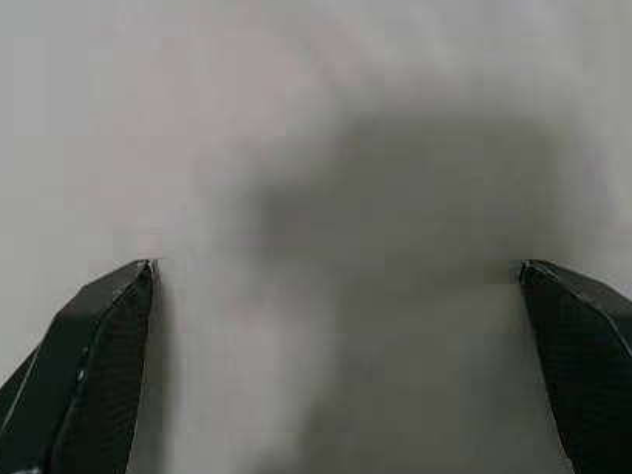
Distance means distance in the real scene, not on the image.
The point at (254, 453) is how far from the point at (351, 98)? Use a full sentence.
The segment joining the point at (351, 98) and the point at (254, 453) has a length of 2.4 inches.

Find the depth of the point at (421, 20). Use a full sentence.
From the viewpoint of this photo, the point at (421, 20) is 4.2 inches away.

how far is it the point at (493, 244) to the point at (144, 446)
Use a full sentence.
The straight-line distance between the point at (493, 244) and the point at (144, 446) is 2.7 inches.

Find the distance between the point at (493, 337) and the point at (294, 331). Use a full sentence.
As the crow flies, the point at (493, 337) to the point at (294, 331) is 1.3 inches.

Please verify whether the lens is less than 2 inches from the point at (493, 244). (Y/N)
N

